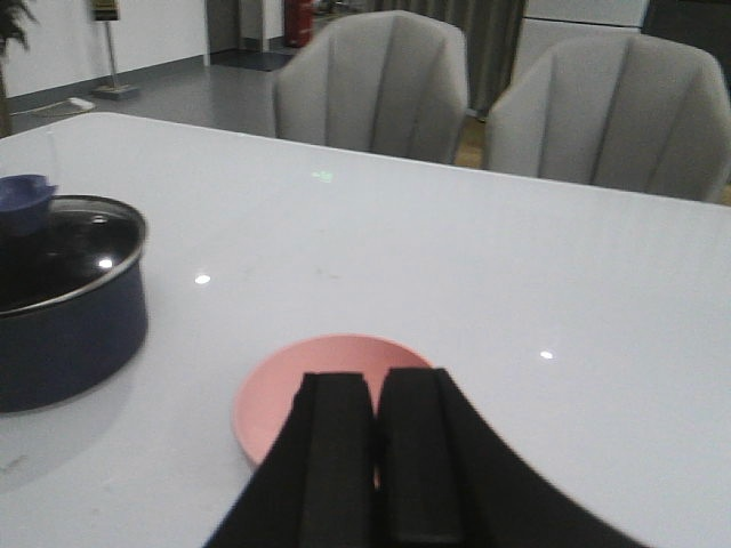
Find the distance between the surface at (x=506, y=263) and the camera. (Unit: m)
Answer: about 0.611 metres
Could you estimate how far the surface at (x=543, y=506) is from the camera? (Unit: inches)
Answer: about 2.8 inches
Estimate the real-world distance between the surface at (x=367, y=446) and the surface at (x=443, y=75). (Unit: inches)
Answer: about 47.0 inches
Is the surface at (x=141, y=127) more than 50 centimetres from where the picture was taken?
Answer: yes
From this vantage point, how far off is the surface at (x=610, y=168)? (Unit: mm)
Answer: about 1139 millimetres
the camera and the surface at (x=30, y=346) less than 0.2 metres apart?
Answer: no
